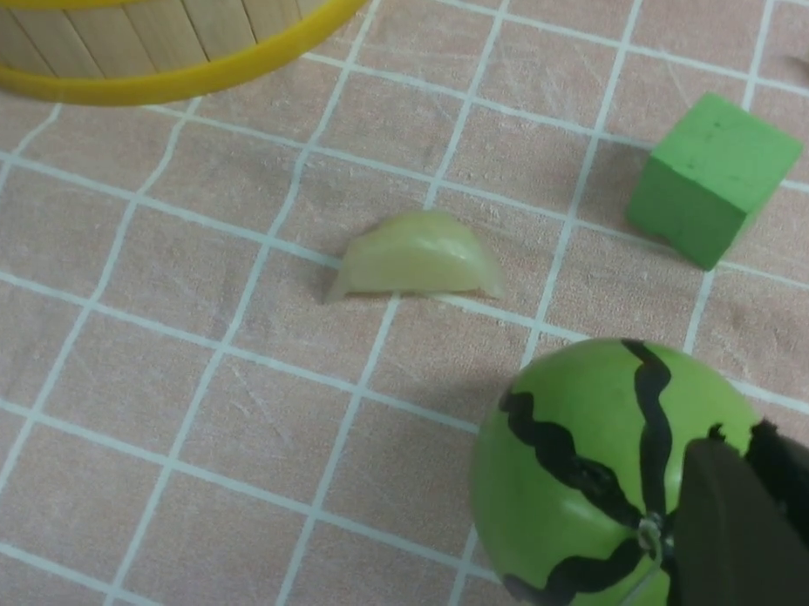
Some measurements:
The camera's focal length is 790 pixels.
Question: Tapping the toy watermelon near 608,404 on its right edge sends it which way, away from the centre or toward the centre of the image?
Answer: toward the centre

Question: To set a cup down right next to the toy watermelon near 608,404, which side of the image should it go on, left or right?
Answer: right

